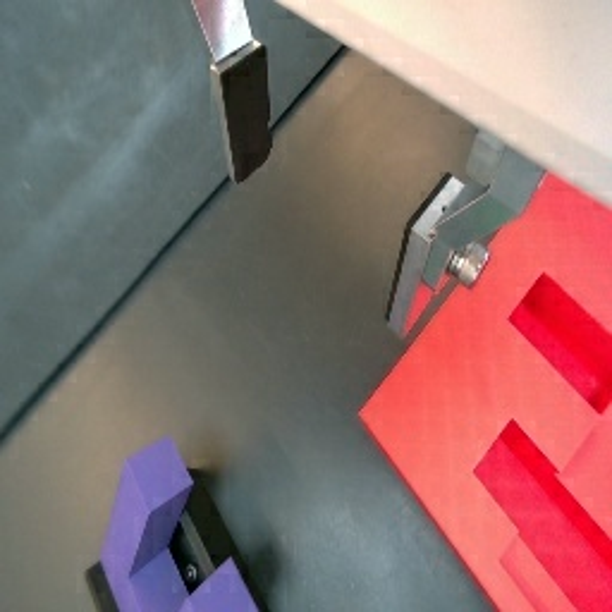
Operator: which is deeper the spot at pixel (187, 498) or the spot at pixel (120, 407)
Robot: The spot at pixel (120, 407).
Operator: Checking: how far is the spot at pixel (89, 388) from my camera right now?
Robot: It's roughly 34 centimeters from the lens.
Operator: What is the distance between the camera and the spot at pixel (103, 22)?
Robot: Its depth is about 32 centimeters.
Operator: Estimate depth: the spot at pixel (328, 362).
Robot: About 30 centimeters.
